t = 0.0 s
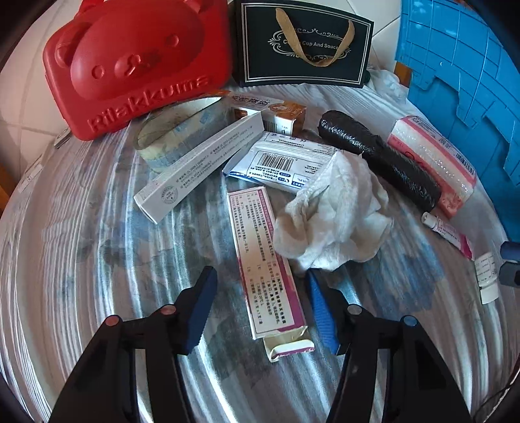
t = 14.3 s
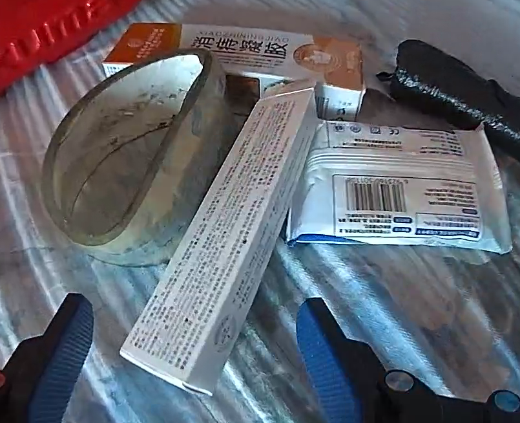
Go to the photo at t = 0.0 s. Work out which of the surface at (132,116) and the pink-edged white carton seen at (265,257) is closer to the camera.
the pink-edged white carton seen at (265,257)
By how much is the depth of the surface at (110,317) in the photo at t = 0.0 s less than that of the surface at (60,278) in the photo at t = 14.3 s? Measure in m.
0.10 m
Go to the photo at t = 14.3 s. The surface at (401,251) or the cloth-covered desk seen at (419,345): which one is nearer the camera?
the cloth-covered desk seen at (419,345)
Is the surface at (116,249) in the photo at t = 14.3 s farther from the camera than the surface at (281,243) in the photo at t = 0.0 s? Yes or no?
yes
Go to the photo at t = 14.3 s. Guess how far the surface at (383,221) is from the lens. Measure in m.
0.16 m
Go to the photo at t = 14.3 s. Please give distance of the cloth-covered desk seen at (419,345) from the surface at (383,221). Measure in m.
0.05 m
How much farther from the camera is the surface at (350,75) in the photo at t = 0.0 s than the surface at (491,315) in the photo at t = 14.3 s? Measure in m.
0.15 m
